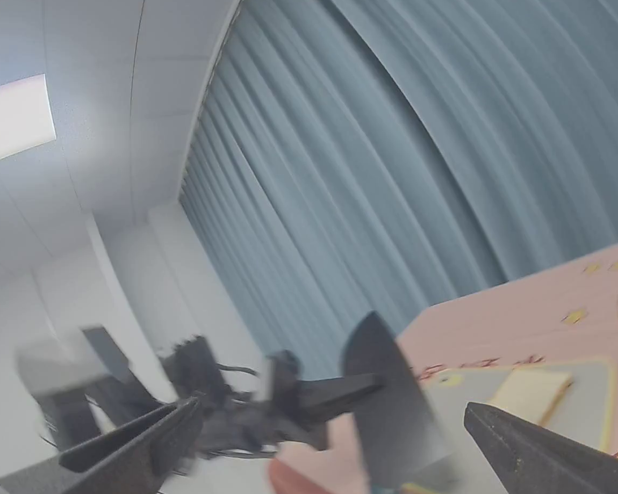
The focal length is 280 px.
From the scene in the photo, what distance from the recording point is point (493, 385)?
0.275 meters

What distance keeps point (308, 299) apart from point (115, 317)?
7.547ft

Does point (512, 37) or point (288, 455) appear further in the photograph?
point (512, 37)

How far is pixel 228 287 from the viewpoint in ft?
11.196

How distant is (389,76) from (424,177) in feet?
1.604

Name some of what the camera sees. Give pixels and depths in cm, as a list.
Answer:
- knife (389, 405): 19.2 cm

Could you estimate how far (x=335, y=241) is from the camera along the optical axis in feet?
5.537

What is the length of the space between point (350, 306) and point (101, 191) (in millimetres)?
2825

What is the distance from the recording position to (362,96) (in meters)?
1.209

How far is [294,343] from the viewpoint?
2.569 meters

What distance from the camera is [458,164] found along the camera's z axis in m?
0.963

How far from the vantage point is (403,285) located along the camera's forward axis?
4.728ft

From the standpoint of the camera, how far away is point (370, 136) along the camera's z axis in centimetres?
124.2

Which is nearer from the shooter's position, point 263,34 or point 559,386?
point 559,386

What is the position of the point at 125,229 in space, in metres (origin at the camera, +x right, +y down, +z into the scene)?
(-2.480, -0.271, 3.442)

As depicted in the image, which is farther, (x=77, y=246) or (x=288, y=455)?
(x=77, y=246)

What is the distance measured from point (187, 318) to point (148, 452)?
3.707 metres

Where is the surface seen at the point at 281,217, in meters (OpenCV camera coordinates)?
(-0.202, -0.215, 2.024)
